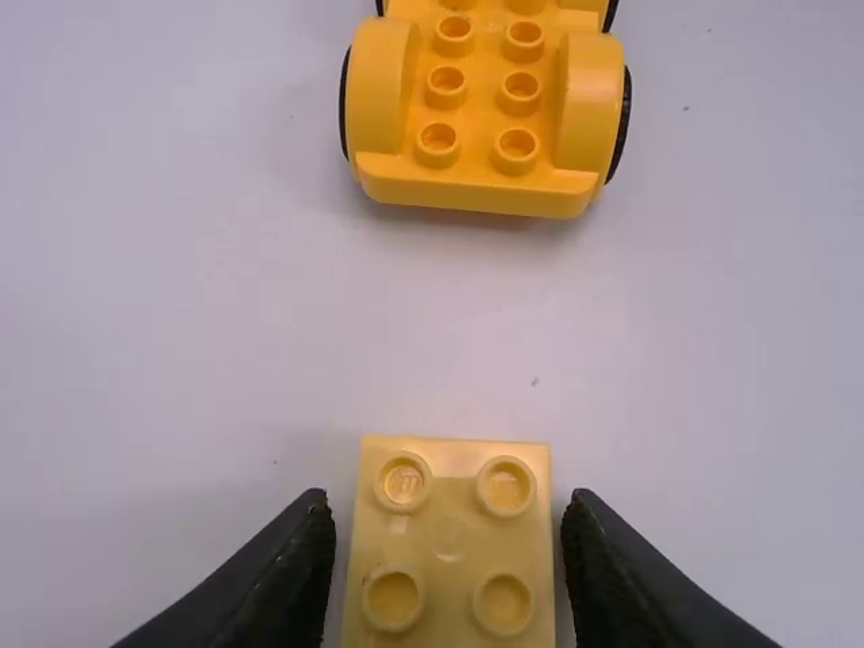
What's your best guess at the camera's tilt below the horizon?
67°

